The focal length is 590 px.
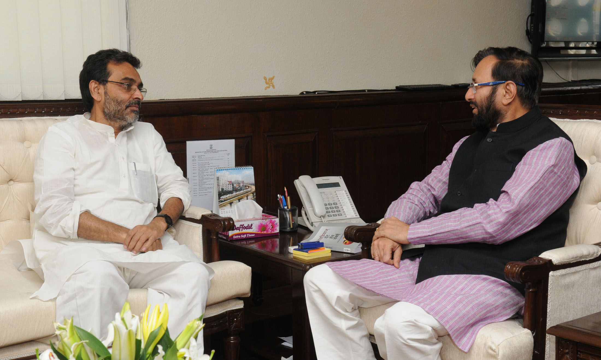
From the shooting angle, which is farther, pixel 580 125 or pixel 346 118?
pixel 346 118

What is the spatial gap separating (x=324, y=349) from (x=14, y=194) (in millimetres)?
1451

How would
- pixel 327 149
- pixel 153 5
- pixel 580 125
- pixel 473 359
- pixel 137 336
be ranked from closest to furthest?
1. pixel 137 336
2. pixel 473 359
3. pixel 580 125
4. pixel 153 5
5. pixel 327 149

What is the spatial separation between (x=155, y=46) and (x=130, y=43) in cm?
14

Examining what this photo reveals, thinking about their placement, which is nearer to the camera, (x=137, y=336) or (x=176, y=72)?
(x=137, y=336)

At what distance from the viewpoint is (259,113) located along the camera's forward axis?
3314 mm

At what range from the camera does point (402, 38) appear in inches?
162

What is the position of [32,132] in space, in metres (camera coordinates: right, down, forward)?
(-1.14, -0.20, 2.54)

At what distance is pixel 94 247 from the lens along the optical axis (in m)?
2.28

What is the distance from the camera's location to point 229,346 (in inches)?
93.6

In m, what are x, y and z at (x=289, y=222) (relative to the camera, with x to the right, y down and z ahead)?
(-0.05, 0.20, 2.85)

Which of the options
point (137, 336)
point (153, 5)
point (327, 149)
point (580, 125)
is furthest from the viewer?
point (327, 149)

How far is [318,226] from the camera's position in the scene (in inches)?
105

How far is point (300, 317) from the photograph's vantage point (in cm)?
232

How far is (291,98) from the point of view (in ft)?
11.1

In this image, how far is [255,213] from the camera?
2.90m

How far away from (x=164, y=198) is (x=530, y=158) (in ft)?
4.93

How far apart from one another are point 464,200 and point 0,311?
5.31 ft

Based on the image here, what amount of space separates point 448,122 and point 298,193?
1.71 metres

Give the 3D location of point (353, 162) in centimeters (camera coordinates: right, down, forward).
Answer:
(33, -11, 374)

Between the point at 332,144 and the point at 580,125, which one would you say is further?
the point at 332,144

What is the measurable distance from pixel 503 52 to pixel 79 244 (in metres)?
1.78

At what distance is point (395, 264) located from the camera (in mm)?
2252
